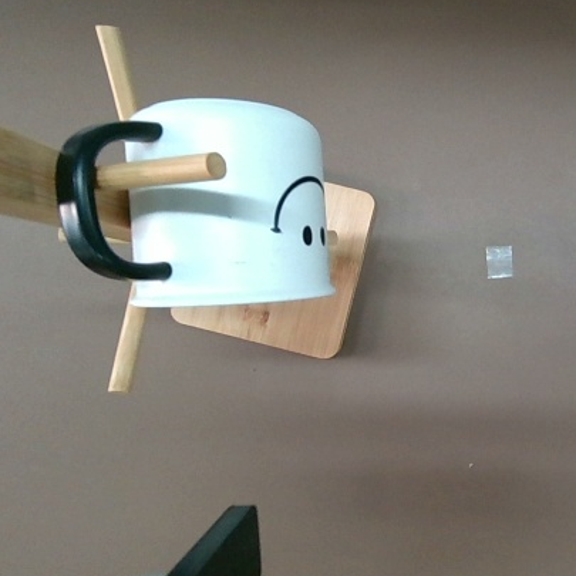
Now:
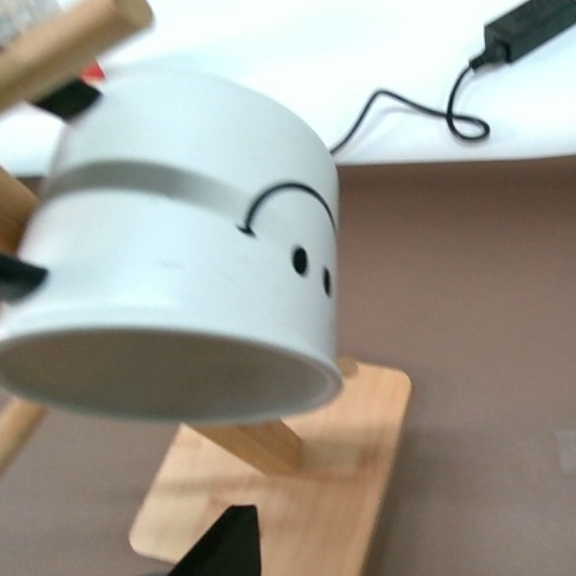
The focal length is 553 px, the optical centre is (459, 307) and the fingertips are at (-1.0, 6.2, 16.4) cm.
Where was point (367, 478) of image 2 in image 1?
[343, 277]
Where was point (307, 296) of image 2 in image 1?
[314, 258]
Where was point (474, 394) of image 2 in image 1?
[425, 212]
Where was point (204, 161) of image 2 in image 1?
[244, 186]
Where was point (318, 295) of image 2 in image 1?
[320, 252]
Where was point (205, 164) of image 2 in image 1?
[246, 188]
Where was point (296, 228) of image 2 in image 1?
[303, 212]
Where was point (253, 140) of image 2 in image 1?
[270, 159]
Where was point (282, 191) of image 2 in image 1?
[292, 190]
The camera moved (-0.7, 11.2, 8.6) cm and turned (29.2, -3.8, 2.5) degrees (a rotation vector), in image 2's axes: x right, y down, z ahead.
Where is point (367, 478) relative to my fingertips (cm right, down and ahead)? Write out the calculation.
Match in image 1: (343, 277)
Lens distortion: small
With the camera's turn undone = (343, 277) rotated by (-29.2, 3.8, -2.5) degrees = (376, 581)
Parallax in y = 581 - 478 = 103 px
Pixels from centre = 581 - 307 = 274 px
Depth = (focal length × move down - pixels from centre × move ahead) / parallax = (553 × 11.2 - 274 × 8.6) / 103 = (6193.6 - 2356.4) / 103 = 3837.2 / 103 = 37.3 cm
Right of the camera = (x - centre x) × depth / focal length = (367 - 459) × 37.3 / 553 = -6.2 cm
Down from the camera = (y - centre y) × depth / focal length = (478 - 307) × 37.3 / 553 = 11.5 cm
From the fingertips = (right, down, depth) - fingertips = (-6.2, 11.5, 37.3) - (-1.0, 6.2, 16.4) = (-5.2, 5.3, 20.9) cm
Would closing now pinch that exact spot? no
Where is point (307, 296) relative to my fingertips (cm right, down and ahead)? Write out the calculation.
Match in image 1: (314, 258)
Lens distortion: small
With the camera's turn undone = (314, 258) rotated by (-29.2, 3.8, -2.5) degrees = (346, 560)
Parallax in y = 560 - 296 = 264 px
Pixels from centre = 560 - 307 = 253 px
Depth = (focal length × move down - pixels from centre × move ahead) / parallax = (553 × 11.2 - 253 × 8.6) / 264 = (6193.6 - 2175.8) / 264 = 4017.8 / 264 = 15.2 cm
Right of the camera = (x - centre x) × depth / focal length = (307 - 459) × 15.2 / 553 = -4.2 cm
Down from the camera = (y - centre y) × depth / focal length = (296 - 307) × 15.2 / 553 = -0.3 cm
From the fingertips = (right, down, depth) - fingertips = (-4.2, -0.3, 15.2) - (-1.0, 6.2, 16.4) = (-3.2, -6.5, -1.2) cm
Would closing now pinch that exact spot? no
